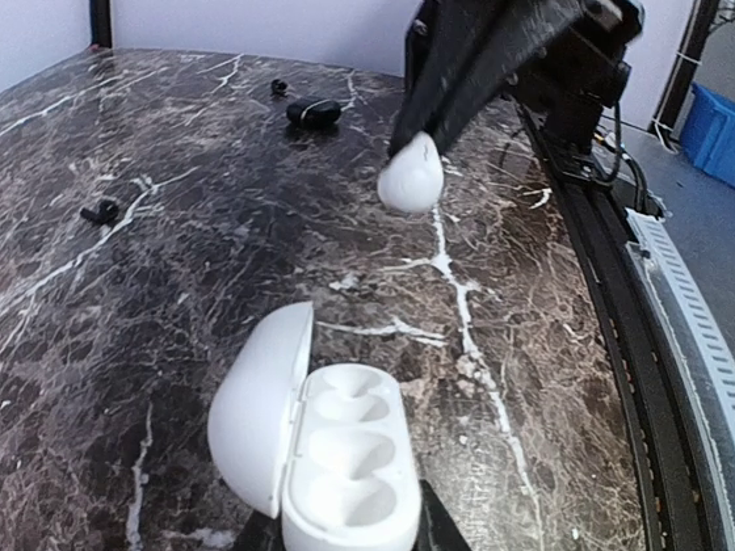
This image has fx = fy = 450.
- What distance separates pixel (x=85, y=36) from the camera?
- Along the camera's viewing axis, pixel (x=85, y=36) is 62.0 centimetres out.
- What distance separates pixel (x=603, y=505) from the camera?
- Along the camera's viewing axis, pixel (x=603, y=505) is 17.7 centimetres out.
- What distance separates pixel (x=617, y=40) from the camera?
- Along the camera's viewing axis, pixel (x=617, y=40) is 14.0 centimetres out.
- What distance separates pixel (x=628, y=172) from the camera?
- Along the camera's viewing axis, pixel (x=628, y=172) is 47.6 centimetres out.
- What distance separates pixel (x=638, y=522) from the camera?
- Along the camera's viewing axis, pixel (x=638, y=522) is 17.0 centimetres out.
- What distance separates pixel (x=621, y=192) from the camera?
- Along the camera's viewing axis, pixel (x=621, y=192) is 43.9 centimetres out.
